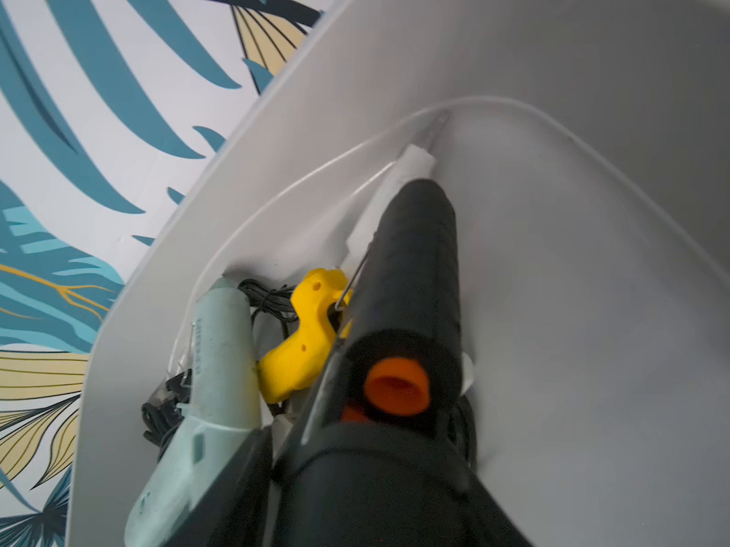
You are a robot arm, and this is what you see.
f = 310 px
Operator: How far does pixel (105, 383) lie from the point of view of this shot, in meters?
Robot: around 0.300 meters
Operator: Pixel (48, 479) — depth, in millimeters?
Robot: around 426 millimeters
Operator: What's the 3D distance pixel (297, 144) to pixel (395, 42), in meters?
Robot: around 0.076 meters
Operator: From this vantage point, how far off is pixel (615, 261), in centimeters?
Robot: around 13.6 centimeters
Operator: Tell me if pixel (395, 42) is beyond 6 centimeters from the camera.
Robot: yes
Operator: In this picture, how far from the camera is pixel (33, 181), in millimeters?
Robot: around 205 millimeters
